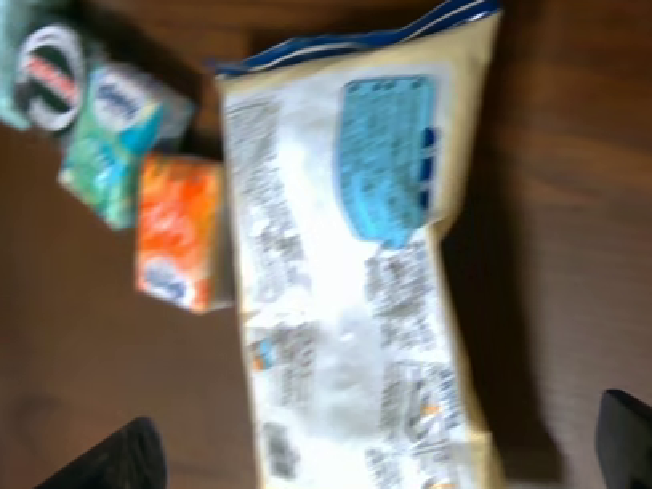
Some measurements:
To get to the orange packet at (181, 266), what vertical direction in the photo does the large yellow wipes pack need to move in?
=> Down
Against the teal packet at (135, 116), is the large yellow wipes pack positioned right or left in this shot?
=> Right
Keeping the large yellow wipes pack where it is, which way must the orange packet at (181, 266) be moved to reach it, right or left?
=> Right
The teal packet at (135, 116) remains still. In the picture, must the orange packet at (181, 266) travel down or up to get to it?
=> Up
